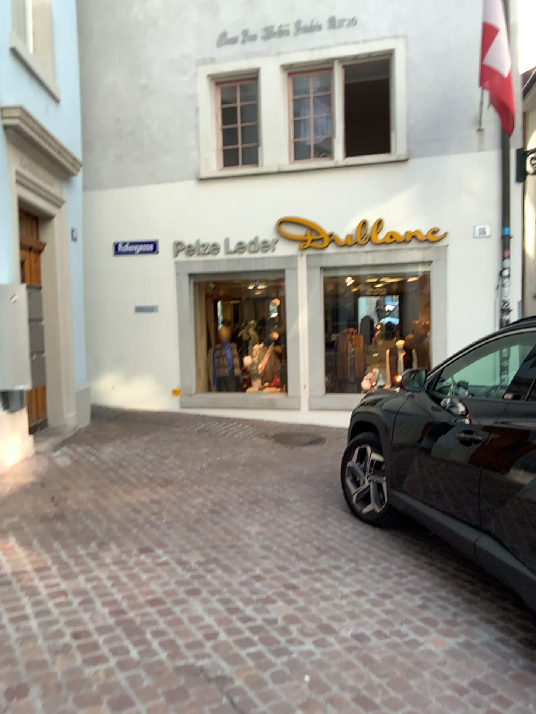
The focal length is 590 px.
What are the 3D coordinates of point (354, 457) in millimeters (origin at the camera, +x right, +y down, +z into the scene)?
(691, 830, 4785)

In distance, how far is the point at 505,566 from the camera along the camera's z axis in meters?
3.17

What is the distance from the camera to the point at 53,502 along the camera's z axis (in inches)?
174

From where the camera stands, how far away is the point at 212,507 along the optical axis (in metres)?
4.56

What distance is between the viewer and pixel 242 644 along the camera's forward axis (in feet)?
8.60

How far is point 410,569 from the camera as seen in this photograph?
369 centimetres

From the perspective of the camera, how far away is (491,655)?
2.73m

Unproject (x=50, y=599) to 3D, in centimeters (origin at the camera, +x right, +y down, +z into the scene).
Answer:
(-107, 120, 289)

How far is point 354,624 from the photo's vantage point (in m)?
2.90

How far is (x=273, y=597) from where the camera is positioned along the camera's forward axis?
3.12 m

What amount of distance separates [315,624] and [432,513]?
1036mm

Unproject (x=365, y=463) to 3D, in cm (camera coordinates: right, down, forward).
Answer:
(76, 85, 464)

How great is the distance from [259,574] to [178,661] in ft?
3.27

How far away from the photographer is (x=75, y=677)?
228cm
